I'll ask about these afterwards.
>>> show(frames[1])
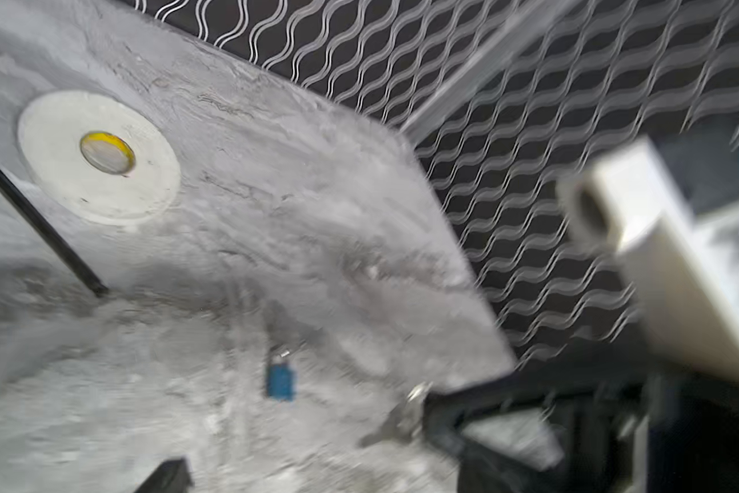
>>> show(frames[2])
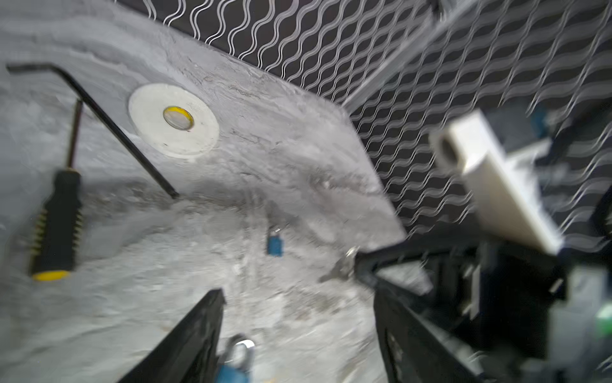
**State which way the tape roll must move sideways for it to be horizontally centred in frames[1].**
right

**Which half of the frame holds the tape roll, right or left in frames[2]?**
left

